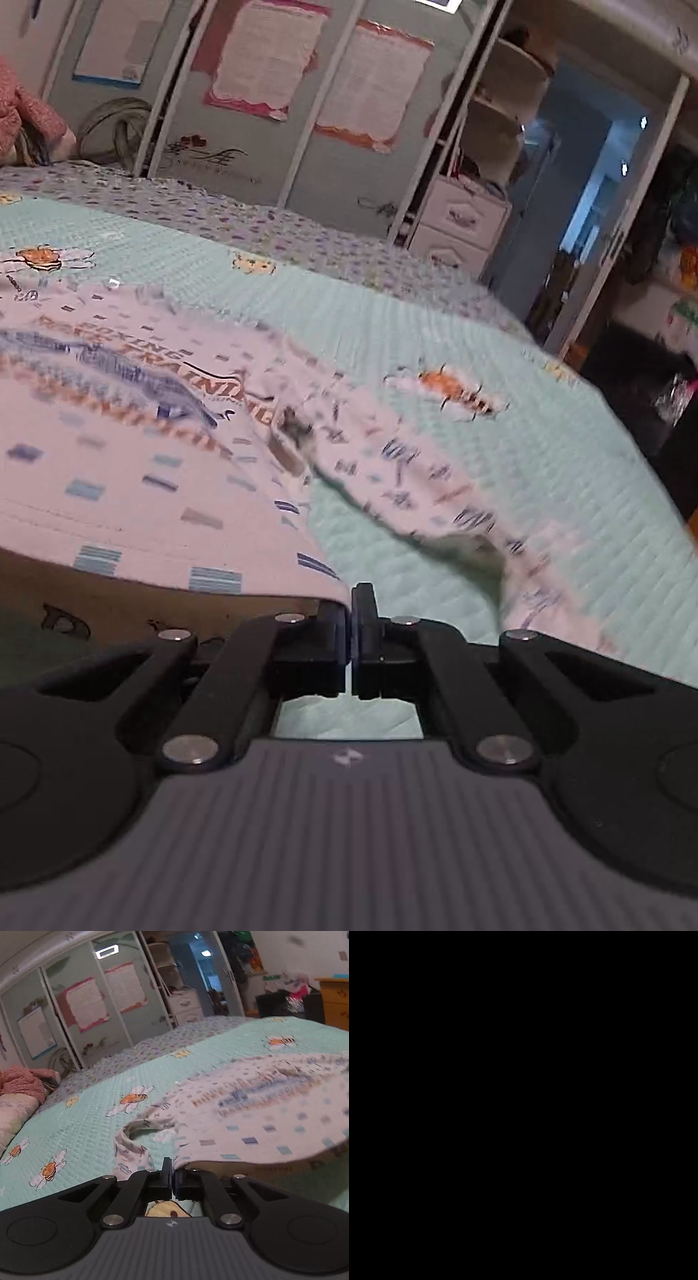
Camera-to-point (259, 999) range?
1.59 m.
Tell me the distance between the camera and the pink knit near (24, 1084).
1.10 m.
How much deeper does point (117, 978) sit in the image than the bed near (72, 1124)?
1.40 m.
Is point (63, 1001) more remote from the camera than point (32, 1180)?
Yes.
